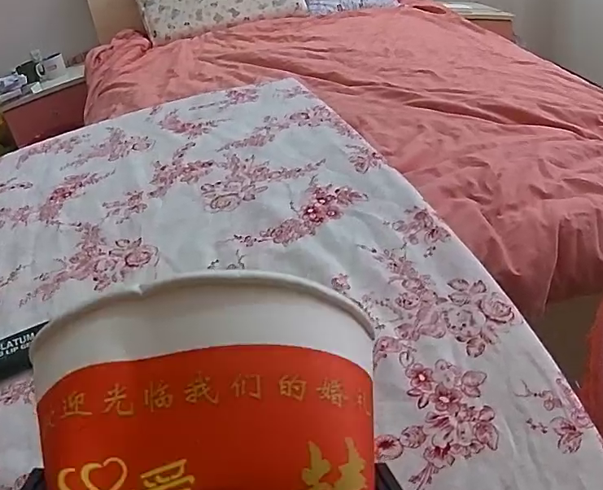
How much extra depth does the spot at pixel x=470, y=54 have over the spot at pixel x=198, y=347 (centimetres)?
134.6 cm.
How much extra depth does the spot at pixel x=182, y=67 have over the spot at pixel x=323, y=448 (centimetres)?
146.3 cm.
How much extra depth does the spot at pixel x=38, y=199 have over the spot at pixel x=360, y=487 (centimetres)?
21.7 cm.
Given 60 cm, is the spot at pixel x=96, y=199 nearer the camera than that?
Yes.
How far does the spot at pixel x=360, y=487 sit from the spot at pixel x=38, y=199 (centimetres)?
About 30.1 cm apart.
